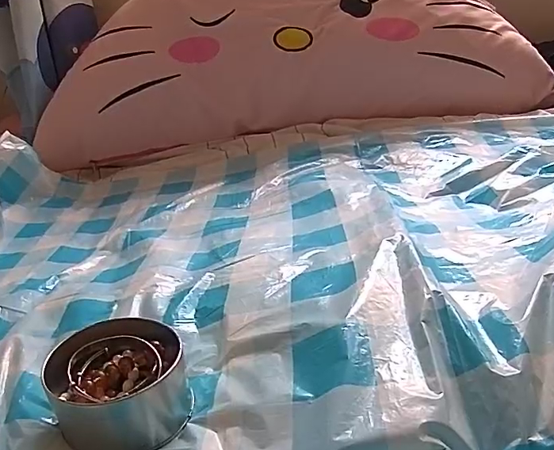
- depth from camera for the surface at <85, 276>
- Maybe 53.1cm.
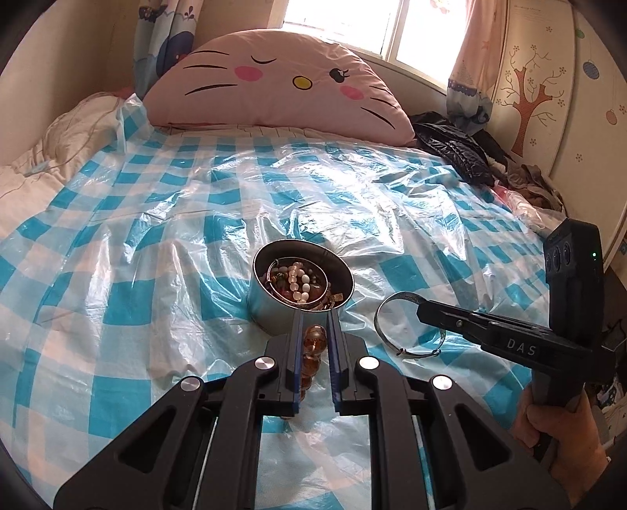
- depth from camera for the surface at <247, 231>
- Maybe 30.9cm.
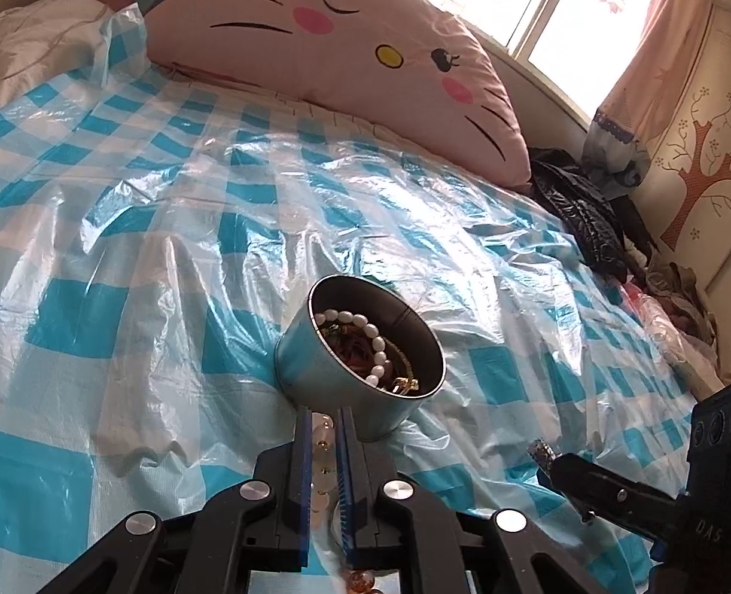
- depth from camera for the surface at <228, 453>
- Maybe 15.6cm.
